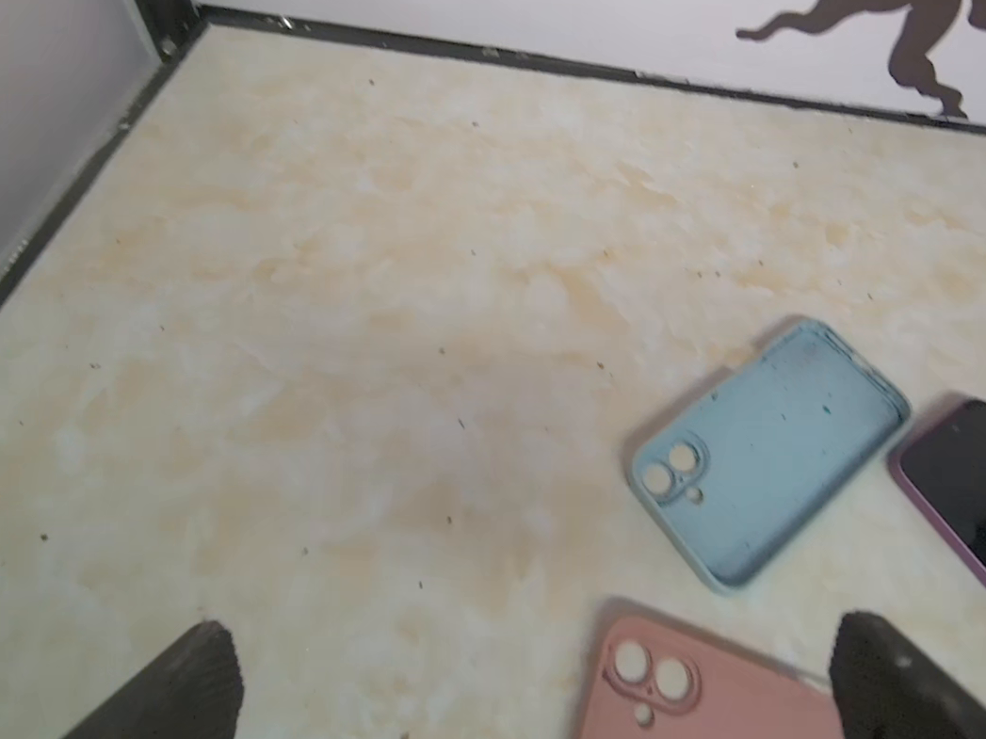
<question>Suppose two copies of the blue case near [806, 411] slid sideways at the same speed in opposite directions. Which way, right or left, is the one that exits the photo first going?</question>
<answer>right</answer>
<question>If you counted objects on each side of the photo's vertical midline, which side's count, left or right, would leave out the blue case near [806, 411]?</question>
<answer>left</answer>
